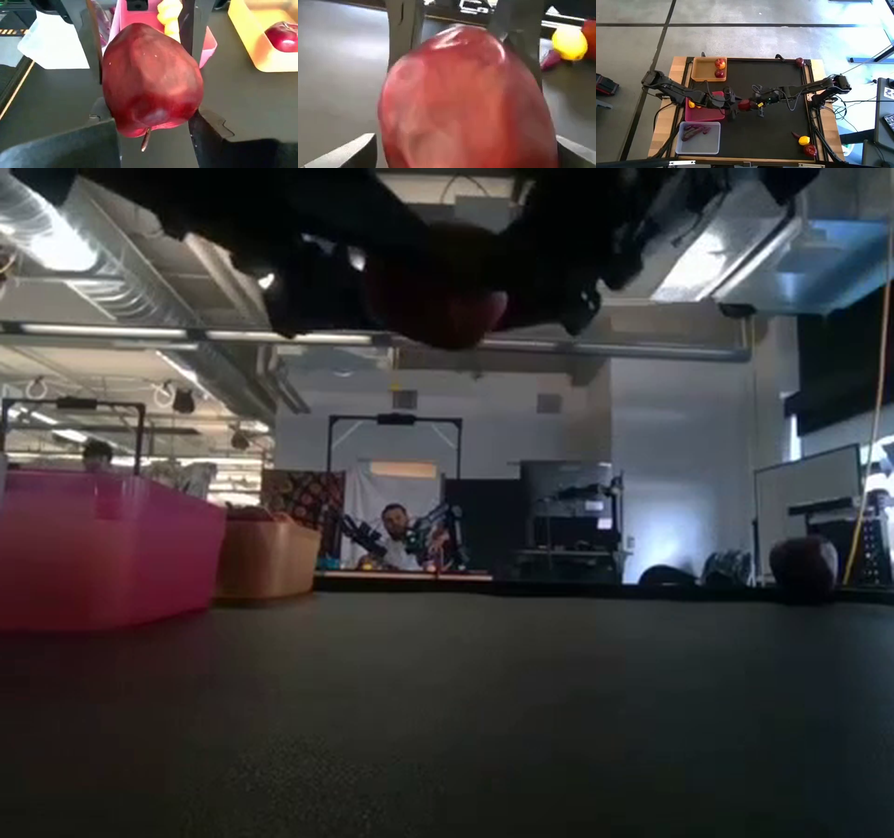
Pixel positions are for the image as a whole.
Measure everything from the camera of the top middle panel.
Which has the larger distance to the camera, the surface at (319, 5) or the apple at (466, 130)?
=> the surface at (319, 5)
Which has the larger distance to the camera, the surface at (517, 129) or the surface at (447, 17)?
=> the surface at (447, 17)
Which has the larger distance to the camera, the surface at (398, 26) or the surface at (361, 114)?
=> the surface at (361, 114)
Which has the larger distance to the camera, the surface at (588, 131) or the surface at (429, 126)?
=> the surface at (588, 131)
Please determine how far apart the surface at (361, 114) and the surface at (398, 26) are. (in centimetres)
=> 24.2cm
